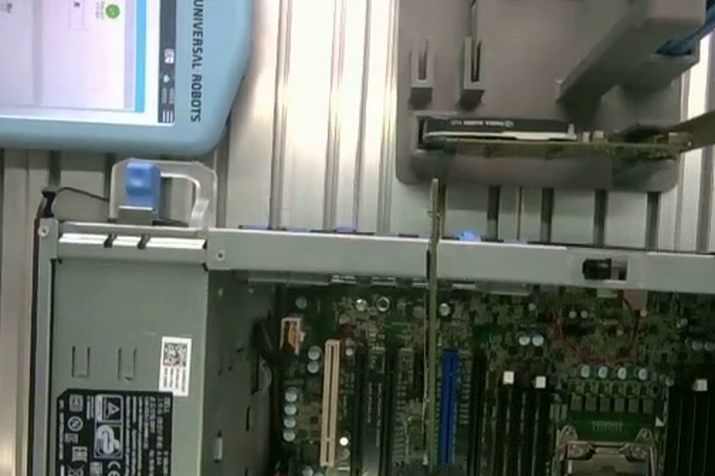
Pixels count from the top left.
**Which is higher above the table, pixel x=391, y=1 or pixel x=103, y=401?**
pixel x=103, y=401

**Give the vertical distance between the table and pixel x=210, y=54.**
approx. 0.035 m

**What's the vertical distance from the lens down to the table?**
approx. 0.411 m

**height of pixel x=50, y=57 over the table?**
approx. 0.028 m

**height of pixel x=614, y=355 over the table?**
approx. 0.021 m

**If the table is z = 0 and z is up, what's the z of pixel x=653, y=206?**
approx. 0.000 m

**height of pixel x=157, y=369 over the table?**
approx. 0.166 m

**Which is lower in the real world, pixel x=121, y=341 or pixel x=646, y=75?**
pixel x=646, y=75

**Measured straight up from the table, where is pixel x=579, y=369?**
approx. 0.026 m

